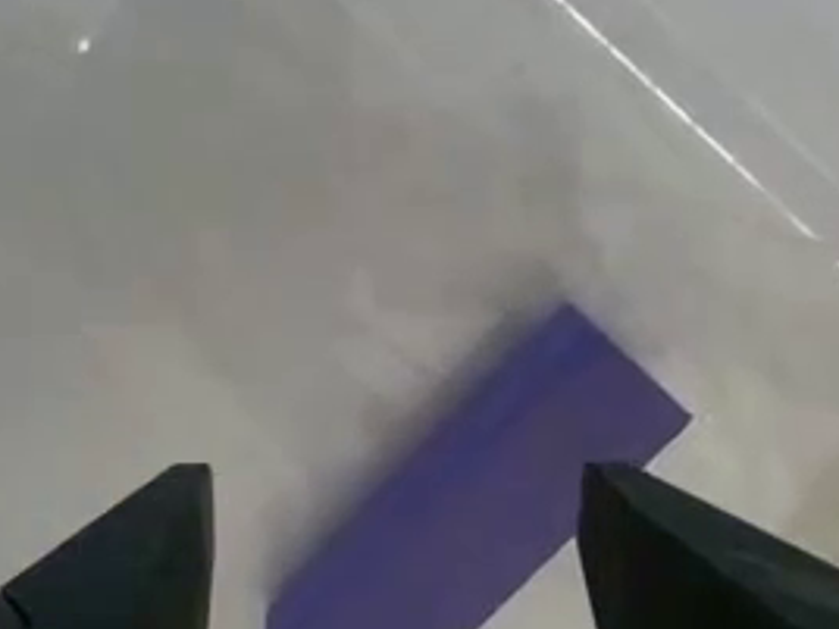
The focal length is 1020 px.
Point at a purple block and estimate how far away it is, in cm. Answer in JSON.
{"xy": [477, 511], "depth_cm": 16.1}
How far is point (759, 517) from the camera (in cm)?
18.2
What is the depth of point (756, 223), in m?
0.166
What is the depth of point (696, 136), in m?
0.161
